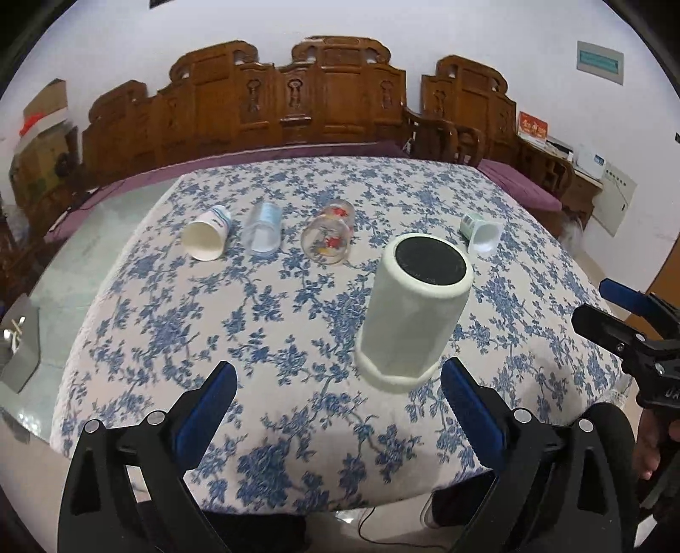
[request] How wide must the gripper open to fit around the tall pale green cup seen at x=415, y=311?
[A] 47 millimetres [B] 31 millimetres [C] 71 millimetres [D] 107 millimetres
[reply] C
